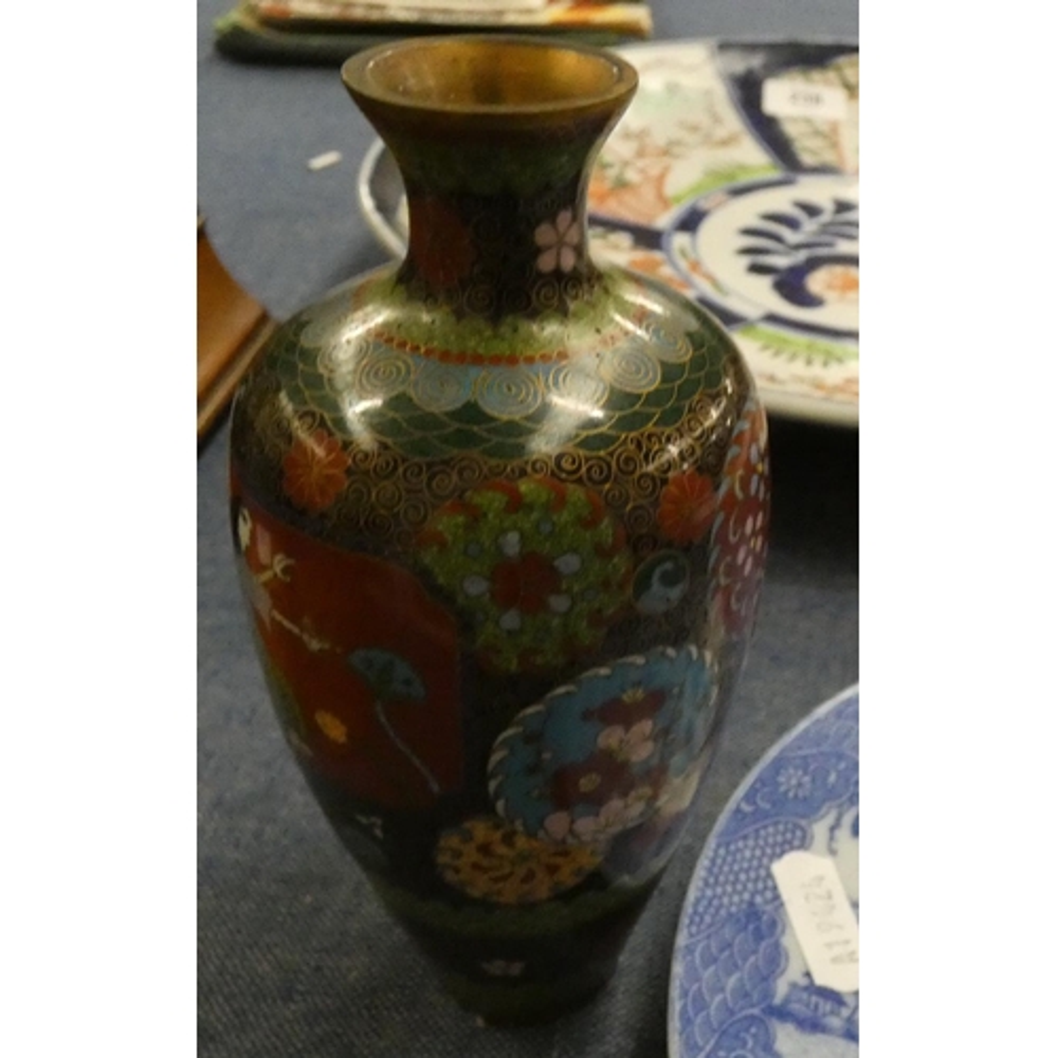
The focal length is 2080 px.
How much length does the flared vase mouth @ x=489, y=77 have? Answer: 5.0 cm
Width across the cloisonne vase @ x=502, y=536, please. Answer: 8.7 cm
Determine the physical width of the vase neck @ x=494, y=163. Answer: 3.3 cm
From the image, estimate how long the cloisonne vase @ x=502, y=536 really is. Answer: 16.3 cm
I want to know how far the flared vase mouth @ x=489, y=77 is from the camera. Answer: 35.6 cm
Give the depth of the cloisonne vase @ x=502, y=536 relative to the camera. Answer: 33.1 cm
